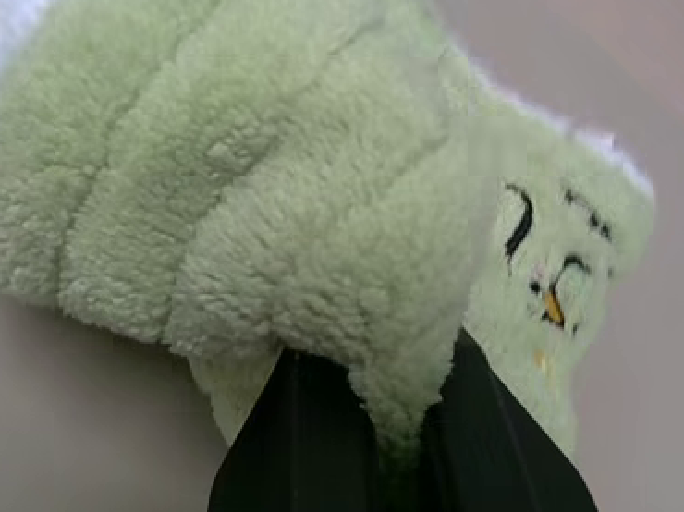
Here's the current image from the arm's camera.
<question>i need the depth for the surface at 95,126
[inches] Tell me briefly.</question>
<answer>The surface at 95,126 sits 3.0 inches from the camera.</answer>
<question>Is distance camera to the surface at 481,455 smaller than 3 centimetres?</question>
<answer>no</answer>
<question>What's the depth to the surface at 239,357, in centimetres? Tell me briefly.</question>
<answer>Along the camera's viewing axis, the surface at 239,357 is 8.1 centimetres out.</answer>
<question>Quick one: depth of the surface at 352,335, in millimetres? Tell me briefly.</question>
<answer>The camera is separated from the surface at 352,335 by 69 millimetres.</answer>
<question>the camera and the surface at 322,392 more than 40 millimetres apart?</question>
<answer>yes</answer>
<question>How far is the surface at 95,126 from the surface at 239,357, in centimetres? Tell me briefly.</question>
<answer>Going straight from the surface at 95,126 to the surface at 239,357 covers 3.0 centimetres.</answer>
